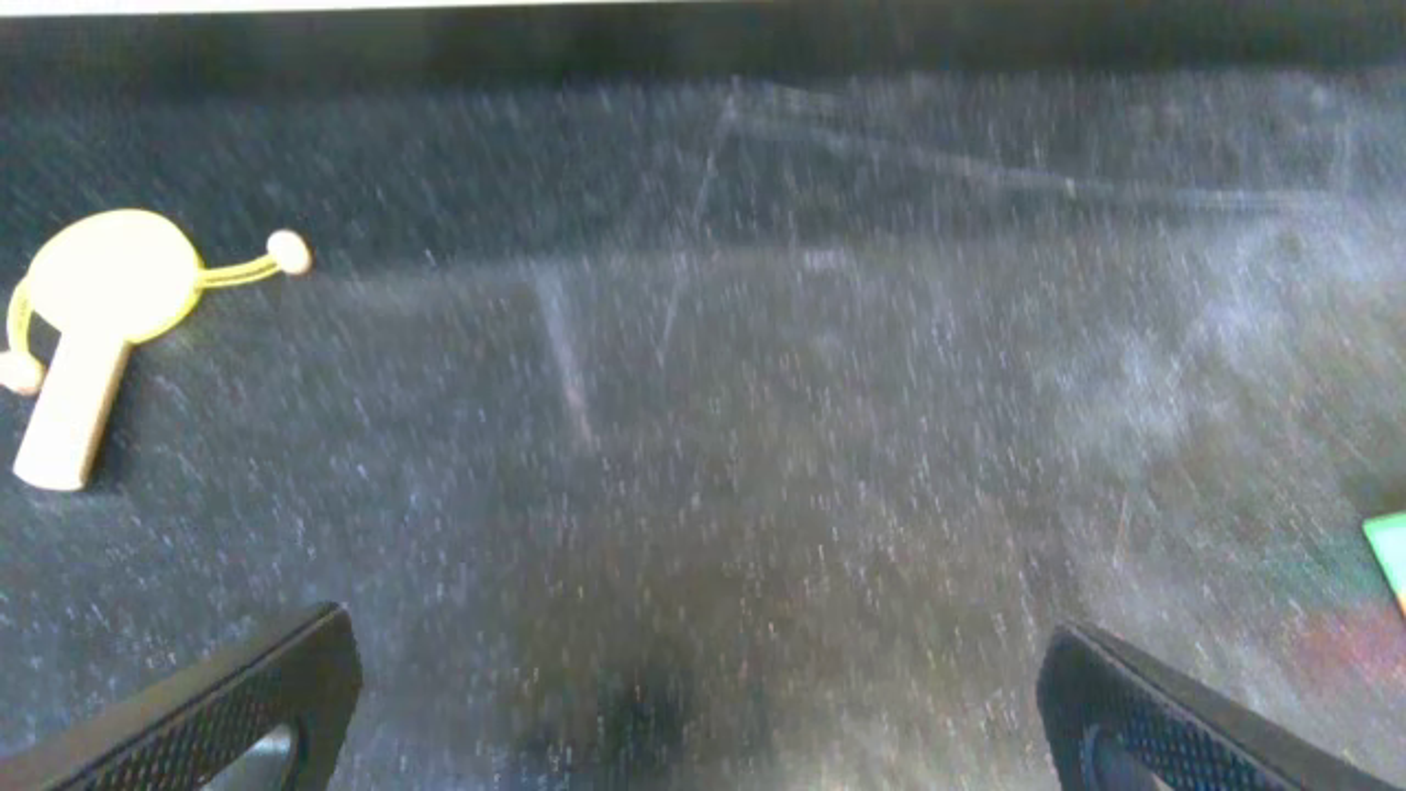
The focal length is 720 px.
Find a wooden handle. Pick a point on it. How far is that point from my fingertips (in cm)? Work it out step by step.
Where the fingertips would meet: pixel (701, 623), depth: about 9.9 cm
Wooden handle: pixel (67, 420), depth: about 22.7 cm
Forward = object depth - fingertip depth = 22.7 - 9.9 = 12.8 cm
Right of the fingertips: about -20.2 cm
Down from the fingertips: about -2.5 cm
Straight-line distance = sqrt(forward^2 + right^2 + down^2) = sqrt(12.8^2 + (-20.2)^2 + (-2.5)^2) = 24.0 cm
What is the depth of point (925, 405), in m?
0.263
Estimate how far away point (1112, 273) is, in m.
0.292
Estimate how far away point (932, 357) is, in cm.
27.1
